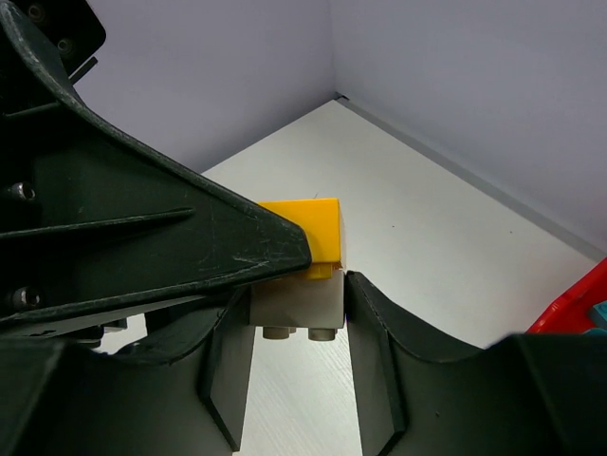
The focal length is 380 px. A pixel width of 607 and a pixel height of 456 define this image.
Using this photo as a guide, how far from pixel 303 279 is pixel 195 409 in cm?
6.1

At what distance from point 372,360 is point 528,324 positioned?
42.7 centimetres

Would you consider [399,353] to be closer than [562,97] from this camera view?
Yes

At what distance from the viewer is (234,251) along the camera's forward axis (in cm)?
10.5

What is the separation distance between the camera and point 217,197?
0.107 m

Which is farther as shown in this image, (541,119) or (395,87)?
(395,87)

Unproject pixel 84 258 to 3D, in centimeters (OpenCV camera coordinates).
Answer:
(-6.0, 0.9, 10.3)

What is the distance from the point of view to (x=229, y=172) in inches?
26.44

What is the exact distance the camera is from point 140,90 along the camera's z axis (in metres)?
0.585

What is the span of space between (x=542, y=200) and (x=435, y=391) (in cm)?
57.5

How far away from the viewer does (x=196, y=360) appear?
6.8cm

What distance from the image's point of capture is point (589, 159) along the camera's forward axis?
0.439 metres

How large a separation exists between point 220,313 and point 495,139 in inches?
21.75

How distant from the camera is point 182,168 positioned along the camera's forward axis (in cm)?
10.9

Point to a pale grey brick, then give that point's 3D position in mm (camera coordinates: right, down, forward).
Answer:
(296, 296), at (-1, 23, 122)

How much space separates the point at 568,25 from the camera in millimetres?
388

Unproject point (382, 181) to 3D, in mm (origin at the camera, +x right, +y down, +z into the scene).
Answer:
(132, -71, 599)

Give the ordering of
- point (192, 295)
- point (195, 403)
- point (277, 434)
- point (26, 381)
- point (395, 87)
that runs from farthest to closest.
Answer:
point (395, 87)
point (277, 434)
point (192, 295)
point (195, 403)
point (26, 381)
